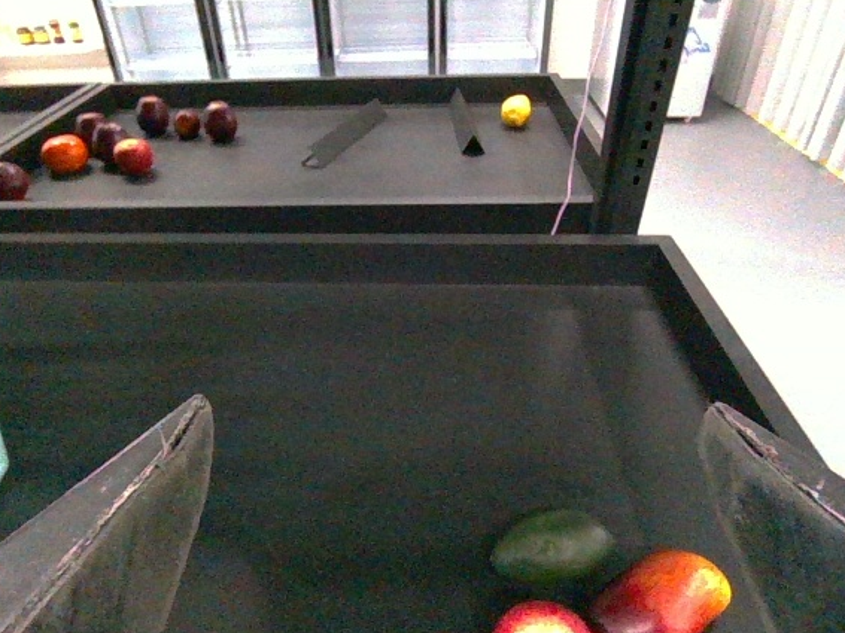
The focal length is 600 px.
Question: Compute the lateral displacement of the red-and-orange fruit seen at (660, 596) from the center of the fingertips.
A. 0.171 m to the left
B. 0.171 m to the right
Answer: B. 0.171 m to the right

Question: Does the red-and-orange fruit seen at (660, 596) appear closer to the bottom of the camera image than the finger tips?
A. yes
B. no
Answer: A. yes

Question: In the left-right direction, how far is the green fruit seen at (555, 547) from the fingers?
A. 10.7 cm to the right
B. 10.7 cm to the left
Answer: A. 10.7 cm to the right

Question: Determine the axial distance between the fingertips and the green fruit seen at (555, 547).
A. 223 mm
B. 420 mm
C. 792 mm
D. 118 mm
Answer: A. 223 mm

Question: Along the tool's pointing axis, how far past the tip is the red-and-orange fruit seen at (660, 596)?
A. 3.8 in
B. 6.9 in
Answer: B. 6.9 in

